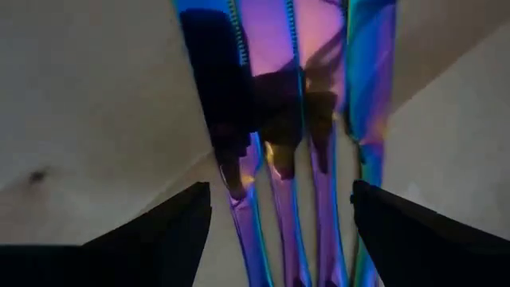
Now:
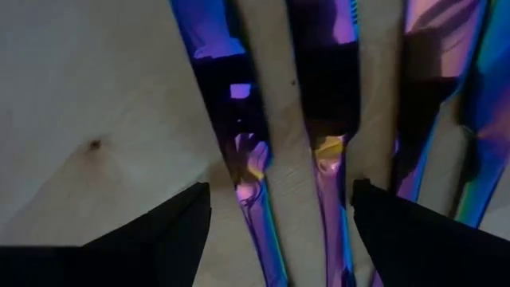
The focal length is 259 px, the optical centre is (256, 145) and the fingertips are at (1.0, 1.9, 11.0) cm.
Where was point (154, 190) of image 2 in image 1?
[100, 216]
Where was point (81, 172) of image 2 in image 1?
[21, 202]
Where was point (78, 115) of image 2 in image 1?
[21, 148]
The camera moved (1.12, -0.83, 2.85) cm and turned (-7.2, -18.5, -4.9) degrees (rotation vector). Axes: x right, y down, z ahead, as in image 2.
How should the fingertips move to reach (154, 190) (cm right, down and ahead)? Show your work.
In image 1: (100, 216)
Lens distortion: small
With the camera's turn undone = (100, 216) rotated by (7.2, 18.5, 4.9) degrees = (197, 167)
Disparity in x = 197 - 154 = 43 px
Pixels from centre = 197 - 256 = -59 px
Depth = (focal length × move right - pixels from centre × move ahead) / disparity = (259 × 1.12 - (-59) × 2.85) / 43 = (290.08 - (-168.15)) / 43 = 458.23 / 43 = 10.7 cm
Right of the camera = (x - centre x) × depth / focal length = (154 - 256) × 10.7 / 259 = -4.2 cm
Down from the camera = (y - centre y) × depth / focal length = (190 - 145) × 10.7 / 259 = 1.9 cm
Offset = (right, down, depth) - fingertips = (-4.2, 1.9, 10.7) - (1.0, 1.9, 11.0) = (-5.2, 0.0, -0.3) cm
Between the fingers? no
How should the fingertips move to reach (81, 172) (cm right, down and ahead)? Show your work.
In image 1: (21, 202)
Lens distortion: small
With the camera's turn undone = (21, 202) rotated by (7.2, 18.5, 4.9) degrees = (142, 148)
Disparity in x = 142 - 81 = 61 px
Pixels from centre = 142 - 256 = -114 px
Depth = (focal length × move right - pixels from centre × move ahead) / disparity = (259 × 1.12 - (-114) × 2.85) / 61 = (290.08 - (-324.9)) / 61 = 614.98 / 61 = 10.1 cm
Right of the camera = (x - centre x) × depth / focal length = (81 - 256) × 10.1 / 259 = -6.8 cm
Down from the camera = (y - centre y) × depth / focal length = (172 - 145) × 10.1 / 259 = 1.1 cm
Offset = (right, down, depth) - fingertips = (-6.8, 1.1, 10.1) - (1.0, 1.9, 11.0) = (-7.8, -0.8, -0.9) cm
Between the fingers? no
